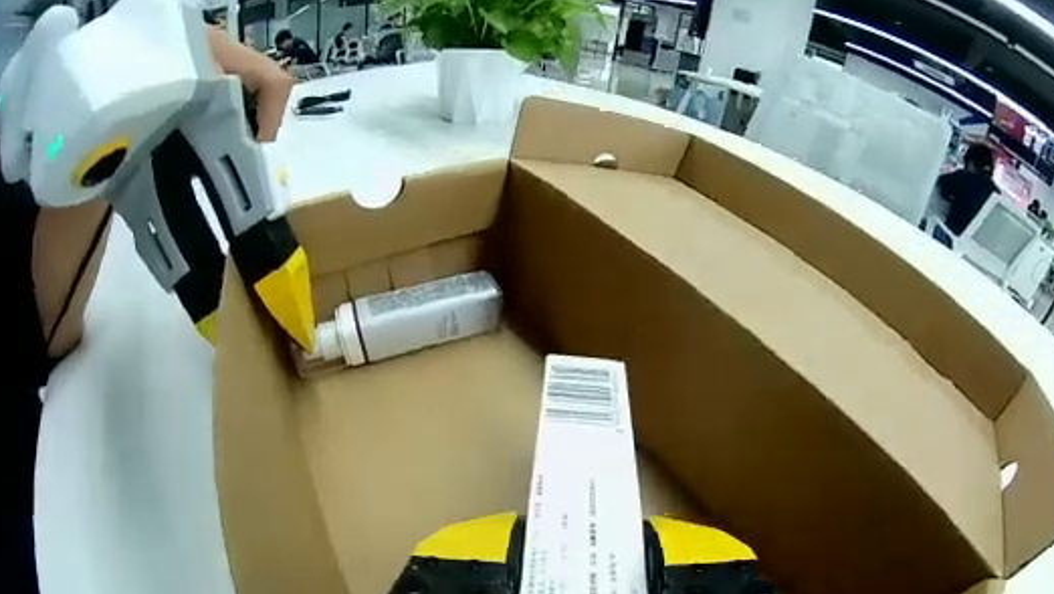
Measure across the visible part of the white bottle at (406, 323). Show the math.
Real span ≈ 3.5 cm
Edges: (398, 290), (413, 353)
Apparent span = √((413 - 398)² + (353 - 290)²) = 65 px
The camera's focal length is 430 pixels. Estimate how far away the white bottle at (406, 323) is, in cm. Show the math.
Depth = focal length · real span / apparent span = 430 · 3.5 / 65 = 23.2 cm
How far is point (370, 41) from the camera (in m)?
3.623
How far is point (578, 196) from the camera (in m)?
0.198
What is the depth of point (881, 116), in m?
0.637
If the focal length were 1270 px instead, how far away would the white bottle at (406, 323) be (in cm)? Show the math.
Depth = focal length · real span / apparent span = 1270 · 3.5 / 65 = 68.4 cm
